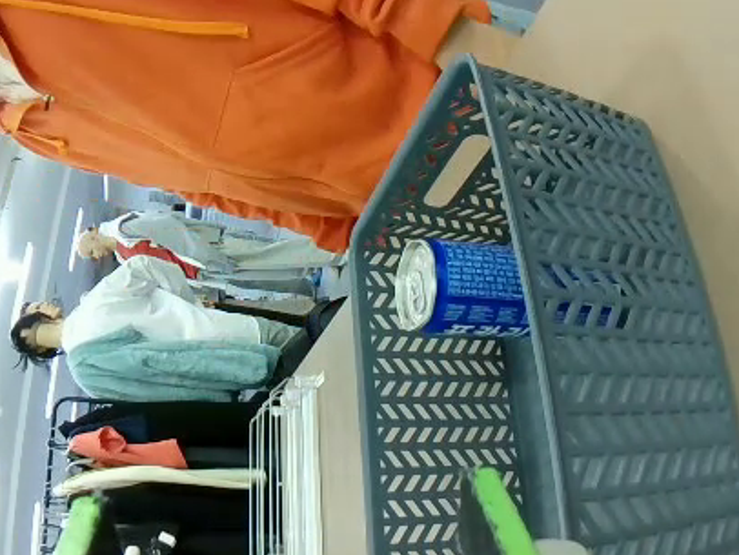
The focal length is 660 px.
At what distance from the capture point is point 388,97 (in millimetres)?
708

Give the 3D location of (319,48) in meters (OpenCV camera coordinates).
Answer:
(-0.049, -0.243, 0.673)

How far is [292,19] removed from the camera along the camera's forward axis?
661 mm

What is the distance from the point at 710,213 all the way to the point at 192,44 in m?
0.53

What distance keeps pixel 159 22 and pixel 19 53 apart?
0.589 ft

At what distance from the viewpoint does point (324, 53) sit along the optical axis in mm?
676

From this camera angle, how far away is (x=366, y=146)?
733 mm

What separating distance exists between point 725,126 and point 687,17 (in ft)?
0.28

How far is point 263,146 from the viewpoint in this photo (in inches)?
28.04

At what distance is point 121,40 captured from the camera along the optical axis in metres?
0.65

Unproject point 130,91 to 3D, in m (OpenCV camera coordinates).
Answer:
(-0.257, -0.204, 0.671)

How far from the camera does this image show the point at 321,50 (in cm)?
67.5

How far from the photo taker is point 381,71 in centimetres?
69.2

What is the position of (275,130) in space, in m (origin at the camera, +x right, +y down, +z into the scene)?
(-0.100, -0.160, 0.702)

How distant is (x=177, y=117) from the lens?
688 millimetres
